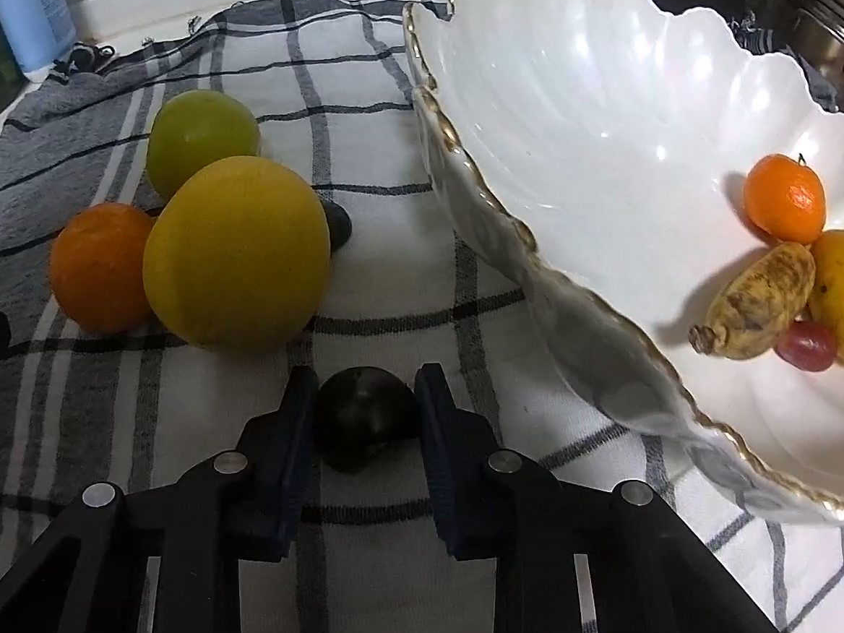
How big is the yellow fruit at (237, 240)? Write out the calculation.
Actual size ≈ 5.5 cm
Opposite edges: (229, 349), (245, 156)
Apparent size = √((245 - 229)² + (349 - 156)²) = 194 px
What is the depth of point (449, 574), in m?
0.096
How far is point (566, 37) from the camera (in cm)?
20.0
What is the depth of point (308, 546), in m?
0.102
